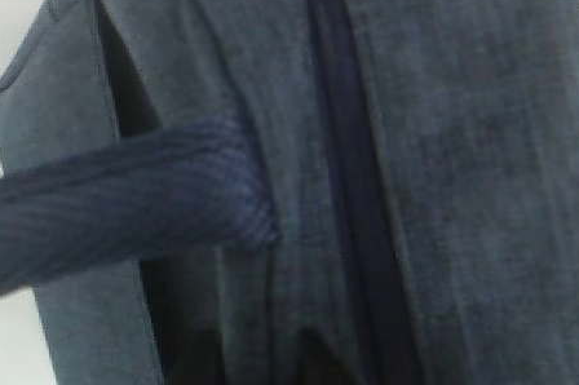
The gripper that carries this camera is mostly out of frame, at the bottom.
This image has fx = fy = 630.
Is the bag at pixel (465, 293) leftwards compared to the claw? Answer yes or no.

No.

